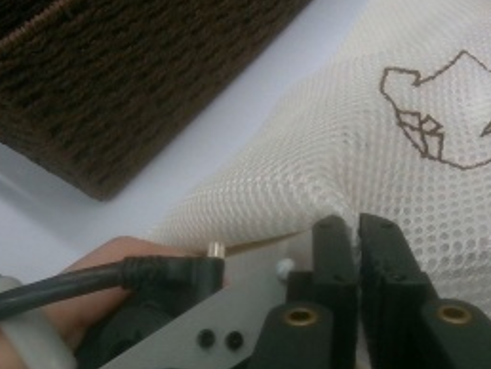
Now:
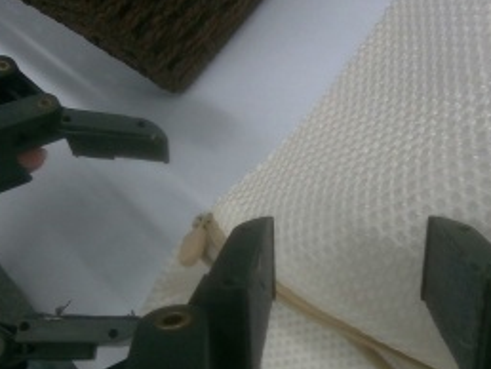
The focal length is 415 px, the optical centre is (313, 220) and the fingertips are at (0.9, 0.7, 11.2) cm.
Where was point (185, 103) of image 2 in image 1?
[110, 210]
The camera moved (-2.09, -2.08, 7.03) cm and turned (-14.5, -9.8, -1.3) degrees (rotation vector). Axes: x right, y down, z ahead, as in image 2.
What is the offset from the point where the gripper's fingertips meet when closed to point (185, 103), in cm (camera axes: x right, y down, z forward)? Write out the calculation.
In image 1: (110, 210)
Lens distortion: small
Corrected for the turn = (110, 210) rotated by (14.5, 9.8, 1.3) degrees = (188, 102)
Parallax in x = 188 − 185 = 3 px, too small to triangulate
Depth ≈ 22.9 cm
Right of the camera = (x − centre x) × depth ÷ focal length = (185 − 313) × 22.9 ÷ 415 = -7.1 cm
Down from the camera = (y − centre y) × depth ÷ focal length = (103 − 220) × 22.9 ÷ 415 = -6.5 cm
Offset = (right, down, depth) − fingertips = (-7.1, -6.5, 22.9) − (0.9, 0.7, 11.2) = (-8.0, -7.2, 11.7) cm
Between the fingers? no
